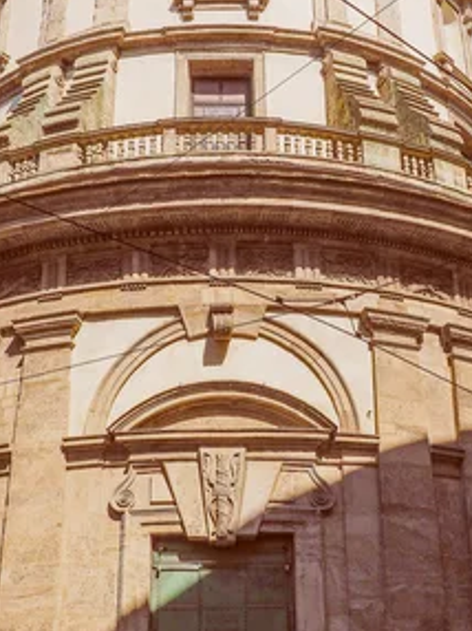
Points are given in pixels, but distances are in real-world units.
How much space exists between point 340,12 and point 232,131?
5.49 m

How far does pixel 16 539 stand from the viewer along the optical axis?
14294mm

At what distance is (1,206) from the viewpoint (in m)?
16.5

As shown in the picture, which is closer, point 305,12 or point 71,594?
point 71,594

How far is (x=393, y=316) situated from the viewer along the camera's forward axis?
52.3ft

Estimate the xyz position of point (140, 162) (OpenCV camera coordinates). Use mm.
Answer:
(-1626, -2582, 16566)

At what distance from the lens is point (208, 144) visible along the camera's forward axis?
1746 cm

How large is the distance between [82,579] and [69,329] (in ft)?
13.5

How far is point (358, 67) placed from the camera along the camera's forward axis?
66.4ft

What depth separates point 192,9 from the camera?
20.7 m

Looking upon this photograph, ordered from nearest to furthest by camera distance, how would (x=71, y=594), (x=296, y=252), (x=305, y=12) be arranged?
(x=71, y=594), (x=296, y=252), (x=305, y=12)

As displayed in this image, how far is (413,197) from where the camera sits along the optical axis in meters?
16.3

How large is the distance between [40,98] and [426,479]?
11178 mm

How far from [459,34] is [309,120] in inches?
272

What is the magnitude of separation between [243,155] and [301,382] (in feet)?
13.4

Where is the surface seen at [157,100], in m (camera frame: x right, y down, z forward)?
(-1.57, -4.30, 19.73)

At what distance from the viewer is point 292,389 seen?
15.2 meters

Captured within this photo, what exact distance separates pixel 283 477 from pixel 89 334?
4.04 metres

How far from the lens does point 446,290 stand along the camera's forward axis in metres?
17.0

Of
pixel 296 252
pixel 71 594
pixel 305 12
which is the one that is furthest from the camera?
pixel 305 12

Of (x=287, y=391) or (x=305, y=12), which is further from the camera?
(x=305, y=12)

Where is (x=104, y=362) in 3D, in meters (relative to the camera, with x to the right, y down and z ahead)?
(-2.12, 0.78, 15.50)
